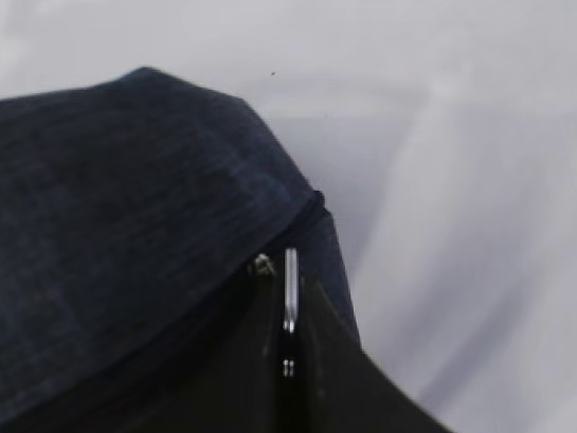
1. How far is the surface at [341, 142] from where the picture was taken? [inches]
Around 11.0 in
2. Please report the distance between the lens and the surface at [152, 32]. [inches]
Around 10.9 in
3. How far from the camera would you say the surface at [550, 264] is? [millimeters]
Around 282 mm
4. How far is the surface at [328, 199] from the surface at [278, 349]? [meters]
Around 0.187 m
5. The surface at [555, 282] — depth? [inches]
Around 11.1 in
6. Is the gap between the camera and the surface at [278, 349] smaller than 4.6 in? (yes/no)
Yes
